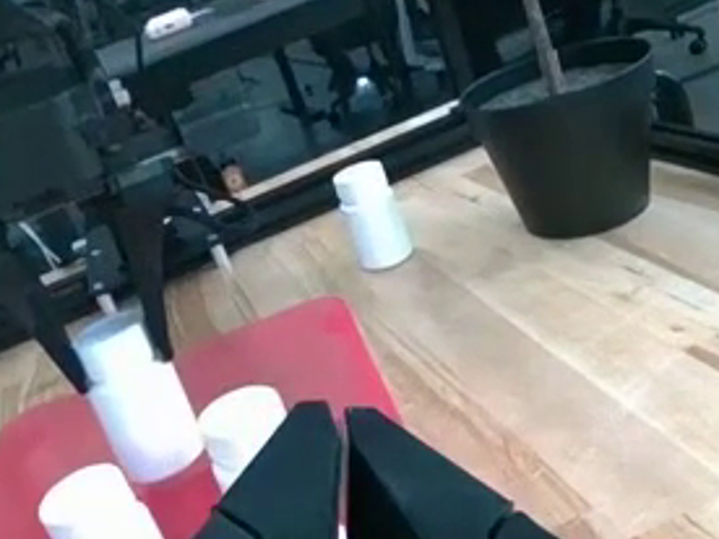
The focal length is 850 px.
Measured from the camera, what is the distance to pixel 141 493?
16.57 inches

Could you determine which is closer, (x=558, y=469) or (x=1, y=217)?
(x=1, y=217)

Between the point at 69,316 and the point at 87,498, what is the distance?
0.470 m

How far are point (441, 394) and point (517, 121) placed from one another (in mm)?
193

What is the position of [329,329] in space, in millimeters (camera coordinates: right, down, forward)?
(-16, 30, 418)

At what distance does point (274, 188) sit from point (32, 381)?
32.0cm

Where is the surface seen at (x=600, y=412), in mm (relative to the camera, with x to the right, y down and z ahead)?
(106, 64, 388)

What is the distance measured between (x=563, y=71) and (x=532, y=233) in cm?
11.8

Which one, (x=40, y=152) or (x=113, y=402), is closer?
(x=40, y=152)

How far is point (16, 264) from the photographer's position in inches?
13.22

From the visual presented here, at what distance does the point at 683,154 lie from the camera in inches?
25.16

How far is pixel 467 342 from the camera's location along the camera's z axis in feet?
1.579

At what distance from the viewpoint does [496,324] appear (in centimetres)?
49.1

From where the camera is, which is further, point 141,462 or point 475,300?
point 475,300

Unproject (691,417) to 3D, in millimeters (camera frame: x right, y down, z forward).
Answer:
(139, 63, 369)

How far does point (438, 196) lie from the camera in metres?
0.734

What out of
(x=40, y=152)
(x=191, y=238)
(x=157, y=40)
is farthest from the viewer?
(x=157, y=40)

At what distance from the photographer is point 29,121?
28.8cm

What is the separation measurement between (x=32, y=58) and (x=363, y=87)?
3335mm

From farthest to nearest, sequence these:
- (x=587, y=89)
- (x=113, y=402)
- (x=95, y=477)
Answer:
1. (x=587, y=89)
2. (x=113, y=402)
3. (x=95, y=477)

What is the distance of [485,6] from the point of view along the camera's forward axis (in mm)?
3042

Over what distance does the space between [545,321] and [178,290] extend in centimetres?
36.4

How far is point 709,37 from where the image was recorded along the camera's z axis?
387.2 cm
